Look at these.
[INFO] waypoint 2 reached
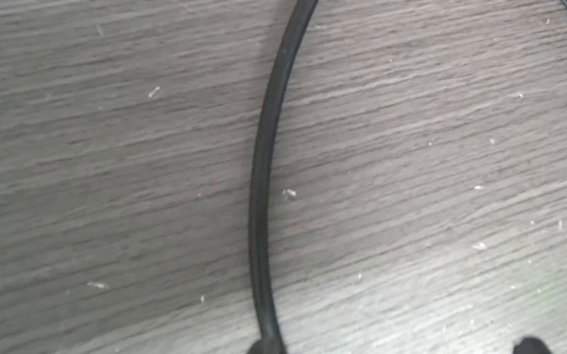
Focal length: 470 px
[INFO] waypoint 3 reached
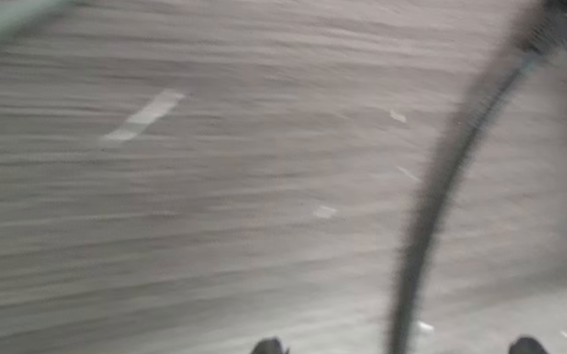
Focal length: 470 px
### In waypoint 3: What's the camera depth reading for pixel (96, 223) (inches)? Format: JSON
{"estimate_in": 5.8}

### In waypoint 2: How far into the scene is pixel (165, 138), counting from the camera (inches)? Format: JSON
{"estimate_in": 6.5}

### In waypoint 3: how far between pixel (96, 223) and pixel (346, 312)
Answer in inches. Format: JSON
{"estimate_in": 3.1}

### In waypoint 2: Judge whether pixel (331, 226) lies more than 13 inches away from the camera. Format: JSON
{"estimate": false}

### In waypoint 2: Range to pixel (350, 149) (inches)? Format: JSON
{"estimate_in": 6.5}

